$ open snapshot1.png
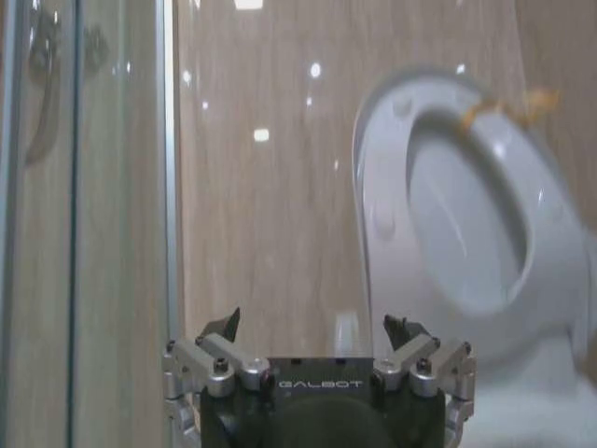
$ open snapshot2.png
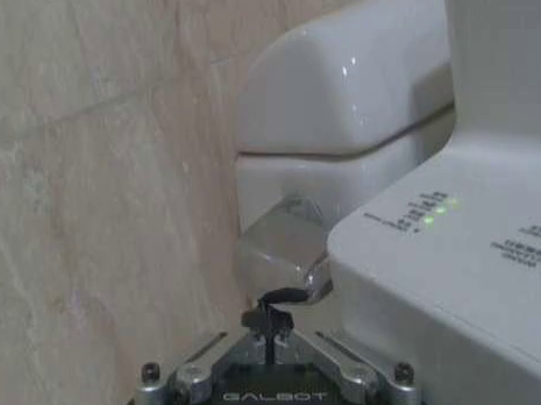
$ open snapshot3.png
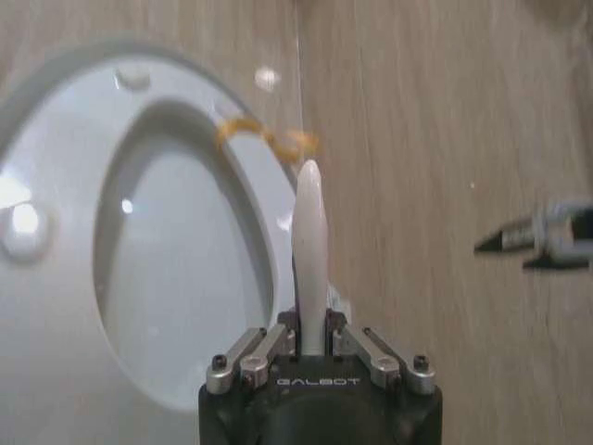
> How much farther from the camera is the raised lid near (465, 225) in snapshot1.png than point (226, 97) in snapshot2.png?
23.0 centimeters
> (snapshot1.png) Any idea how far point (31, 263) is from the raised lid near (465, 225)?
101.2 centimeters
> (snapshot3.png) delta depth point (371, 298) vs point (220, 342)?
33.6 centimeters
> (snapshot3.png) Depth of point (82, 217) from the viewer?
27.7 centimeters
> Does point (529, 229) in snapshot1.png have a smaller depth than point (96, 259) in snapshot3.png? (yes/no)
No
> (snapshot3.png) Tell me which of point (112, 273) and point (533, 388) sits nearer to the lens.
Point (112, 273)
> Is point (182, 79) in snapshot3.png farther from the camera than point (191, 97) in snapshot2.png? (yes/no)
Yes
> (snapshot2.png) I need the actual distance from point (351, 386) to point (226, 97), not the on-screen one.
25.6 centimeters
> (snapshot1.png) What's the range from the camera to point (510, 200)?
54.0 centimeters
